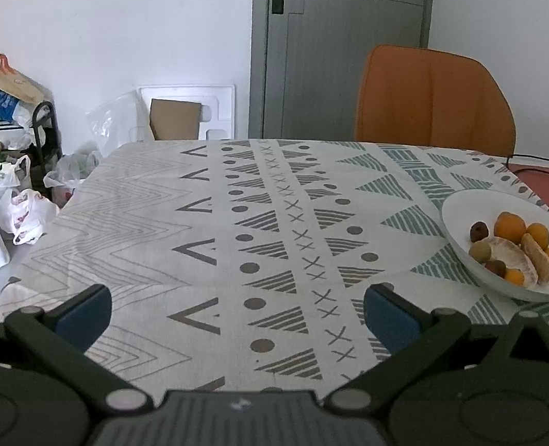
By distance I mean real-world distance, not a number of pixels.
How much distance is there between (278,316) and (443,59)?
0.899 meters

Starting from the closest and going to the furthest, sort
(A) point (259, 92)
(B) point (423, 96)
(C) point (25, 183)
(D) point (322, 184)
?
(D) point (322, 184) < (B) point (423, 96) < (C) point (25, 183) < (A) point (259, 92)

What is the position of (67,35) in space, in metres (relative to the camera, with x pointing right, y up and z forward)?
(-0.991, 0.906, 1.500)

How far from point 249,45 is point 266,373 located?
1682mm

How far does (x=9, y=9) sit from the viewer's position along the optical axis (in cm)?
135.1

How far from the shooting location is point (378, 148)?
2.161 feet

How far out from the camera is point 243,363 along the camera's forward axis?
0.922ft

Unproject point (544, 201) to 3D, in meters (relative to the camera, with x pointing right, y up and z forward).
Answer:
(0.484, 0.029, 0.560)

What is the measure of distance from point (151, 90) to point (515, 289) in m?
1.773

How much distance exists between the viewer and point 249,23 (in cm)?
160.6

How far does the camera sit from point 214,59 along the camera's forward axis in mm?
1680

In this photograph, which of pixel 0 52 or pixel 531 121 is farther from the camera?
pixel 0 52

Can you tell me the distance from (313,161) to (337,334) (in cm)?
33.6

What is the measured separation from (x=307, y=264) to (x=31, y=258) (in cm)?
29.2

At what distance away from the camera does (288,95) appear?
1.810m

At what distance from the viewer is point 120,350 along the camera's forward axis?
0.897 feet

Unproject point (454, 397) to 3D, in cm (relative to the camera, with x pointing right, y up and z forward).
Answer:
(3.3, -3.2, 5.9)

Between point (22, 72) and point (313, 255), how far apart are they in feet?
6.327

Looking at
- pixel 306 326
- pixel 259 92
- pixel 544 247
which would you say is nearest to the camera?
pixel 306 326

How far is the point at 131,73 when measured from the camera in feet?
5.453

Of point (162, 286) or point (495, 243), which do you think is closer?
point (162, 286)

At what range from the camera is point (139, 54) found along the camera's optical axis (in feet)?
5.300

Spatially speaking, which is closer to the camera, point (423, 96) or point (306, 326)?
point (306, 326)
